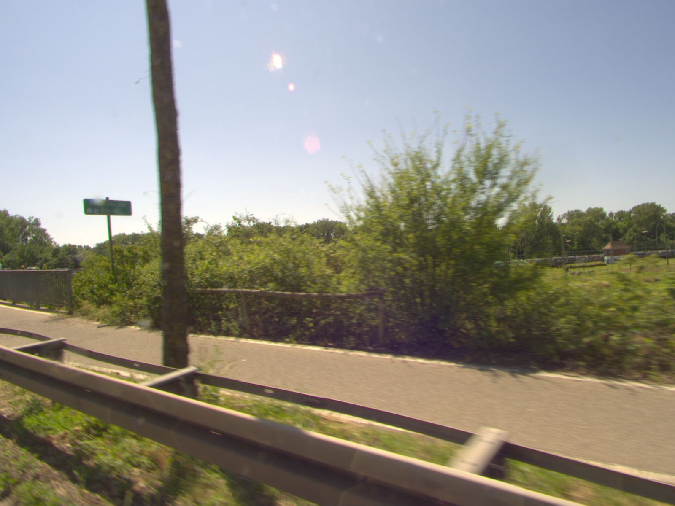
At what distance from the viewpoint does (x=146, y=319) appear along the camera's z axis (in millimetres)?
7951

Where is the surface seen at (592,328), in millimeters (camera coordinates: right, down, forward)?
(3331, 945, 5270)

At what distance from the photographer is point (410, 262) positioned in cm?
543

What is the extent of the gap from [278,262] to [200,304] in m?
1.84

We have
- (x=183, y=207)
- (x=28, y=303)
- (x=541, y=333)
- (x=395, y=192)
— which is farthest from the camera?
(x=28, y=303)

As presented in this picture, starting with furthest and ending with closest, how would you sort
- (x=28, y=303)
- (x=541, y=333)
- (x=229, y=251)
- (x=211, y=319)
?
(x=28, y=303), (x=229, y=251), (x=211, y=319), (x=541, y=333)

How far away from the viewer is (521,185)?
5431 mm

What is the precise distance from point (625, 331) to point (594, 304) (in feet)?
1.43

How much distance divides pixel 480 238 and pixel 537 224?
82cm

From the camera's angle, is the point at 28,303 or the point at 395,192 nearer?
the point at 395,192

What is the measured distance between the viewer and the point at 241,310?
681 cm

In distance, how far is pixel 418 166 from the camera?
5.57 m

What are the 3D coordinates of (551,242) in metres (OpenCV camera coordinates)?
(2.62, -0.12, 4.98)

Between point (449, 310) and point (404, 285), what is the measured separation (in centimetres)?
65

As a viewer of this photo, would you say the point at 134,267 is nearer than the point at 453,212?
No

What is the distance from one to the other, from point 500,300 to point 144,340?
544 cm

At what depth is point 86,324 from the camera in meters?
8.42

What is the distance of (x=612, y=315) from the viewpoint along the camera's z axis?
15.8ft

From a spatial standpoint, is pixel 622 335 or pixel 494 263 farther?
pixel 494 263

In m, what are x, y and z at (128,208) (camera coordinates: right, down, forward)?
(-4.91, -1.00, 9.97)

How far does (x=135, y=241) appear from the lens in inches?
445

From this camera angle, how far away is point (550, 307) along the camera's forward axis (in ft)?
19.5

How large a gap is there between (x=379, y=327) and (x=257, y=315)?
241 centimetres
